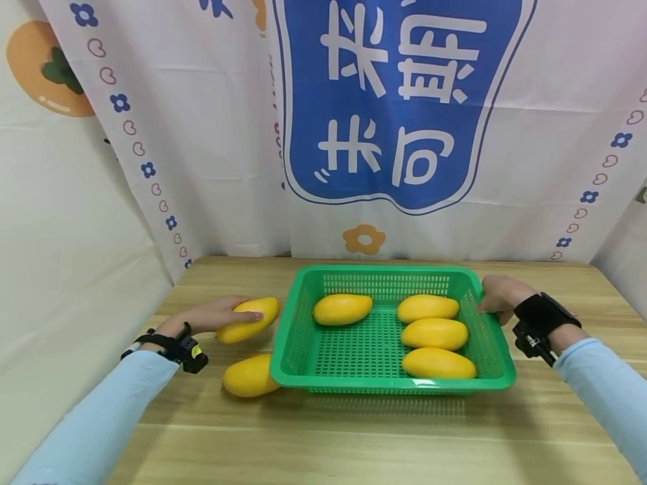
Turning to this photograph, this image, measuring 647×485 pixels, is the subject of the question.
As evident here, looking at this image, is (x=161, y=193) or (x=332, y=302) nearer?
(x=332, y=302)

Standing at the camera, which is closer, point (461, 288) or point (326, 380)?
point (326, 380)

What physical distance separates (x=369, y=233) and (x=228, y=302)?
36.4 centimetres

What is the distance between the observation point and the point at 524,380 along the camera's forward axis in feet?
1.668

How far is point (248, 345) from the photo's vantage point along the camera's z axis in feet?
2.032

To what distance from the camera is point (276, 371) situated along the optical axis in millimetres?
465

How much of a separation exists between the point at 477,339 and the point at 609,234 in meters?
0.482

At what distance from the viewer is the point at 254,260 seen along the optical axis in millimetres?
850

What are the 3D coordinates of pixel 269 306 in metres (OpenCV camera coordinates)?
(-0.094, 0.125, 0.584)

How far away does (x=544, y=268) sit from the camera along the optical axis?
2.365ft

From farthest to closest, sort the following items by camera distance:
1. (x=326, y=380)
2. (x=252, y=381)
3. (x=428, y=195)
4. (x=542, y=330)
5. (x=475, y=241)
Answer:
(x=475, y=241)
(x=428, y=195)
(x=252, y=381)
(x=326, y=380)
(x=542, y=330)

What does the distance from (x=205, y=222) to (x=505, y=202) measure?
27.13 inches

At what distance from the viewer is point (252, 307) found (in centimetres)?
56.7

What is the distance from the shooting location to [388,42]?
488 mm

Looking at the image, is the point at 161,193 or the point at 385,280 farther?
the point at 161,193

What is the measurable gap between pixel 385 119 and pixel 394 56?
0.339 ft

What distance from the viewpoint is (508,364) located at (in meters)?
0.430

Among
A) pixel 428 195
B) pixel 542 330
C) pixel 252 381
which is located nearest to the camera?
pixel 542 330

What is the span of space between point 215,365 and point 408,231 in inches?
19.58

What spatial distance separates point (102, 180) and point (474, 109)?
0.663 m

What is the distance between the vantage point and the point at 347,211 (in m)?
0.724

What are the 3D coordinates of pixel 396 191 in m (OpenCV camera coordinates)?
(0.155, -0.120, 0.678)

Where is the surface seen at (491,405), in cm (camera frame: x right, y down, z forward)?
(26.6, 28.8, 48.5)
